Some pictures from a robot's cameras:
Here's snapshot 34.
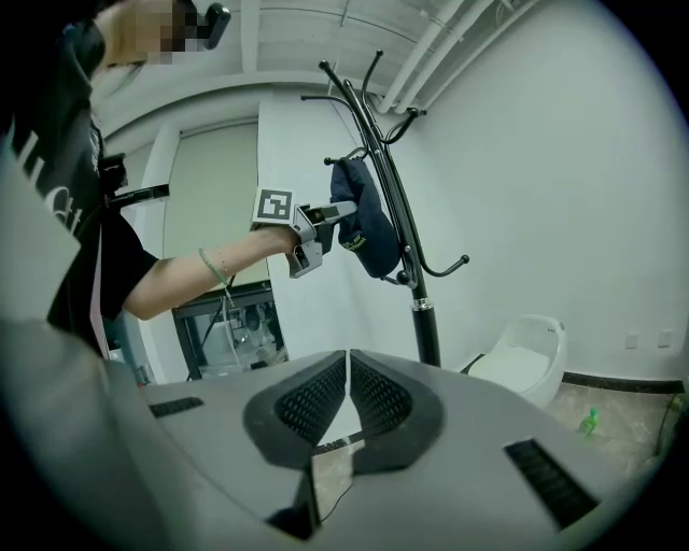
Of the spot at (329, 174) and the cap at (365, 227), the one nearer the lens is the cap at (365, 227).
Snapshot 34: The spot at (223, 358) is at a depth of 101.2cm.
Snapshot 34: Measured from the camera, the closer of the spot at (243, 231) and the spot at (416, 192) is the spot at (243, 231).
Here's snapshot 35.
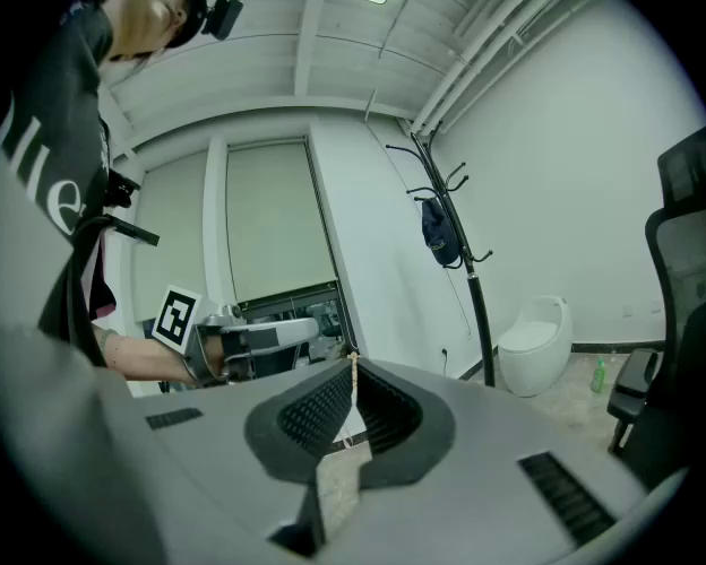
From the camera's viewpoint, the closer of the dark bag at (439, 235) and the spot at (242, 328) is the spot at (242, 328).
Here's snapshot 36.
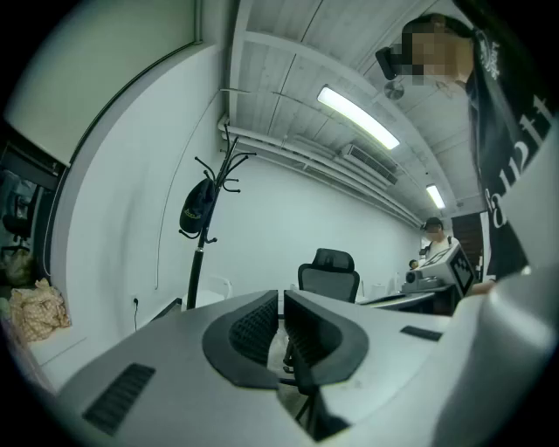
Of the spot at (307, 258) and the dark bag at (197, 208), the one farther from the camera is the spot at (307, 258).
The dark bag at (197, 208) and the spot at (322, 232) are 201.5cm apart.
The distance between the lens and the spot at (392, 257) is 272.9cm.
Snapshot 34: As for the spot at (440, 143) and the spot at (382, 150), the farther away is the spot at (440, 143).
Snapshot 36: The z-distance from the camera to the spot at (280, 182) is 212.4cm.
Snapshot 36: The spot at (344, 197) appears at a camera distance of 245.5cm.
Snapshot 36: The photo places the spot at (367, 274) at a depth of 242.6cm.
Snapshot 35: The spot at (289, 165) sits 128.6cm from the camera.
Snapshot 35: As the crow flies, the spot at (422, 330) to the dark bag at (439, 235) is 80.9cm.
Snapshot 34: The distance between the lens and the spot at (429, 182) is 119.4cm.
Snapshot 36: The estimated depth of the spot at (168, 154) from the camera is 80.6cm.
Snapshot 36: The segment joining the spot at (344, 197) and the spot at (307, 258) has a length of 142.2cm.
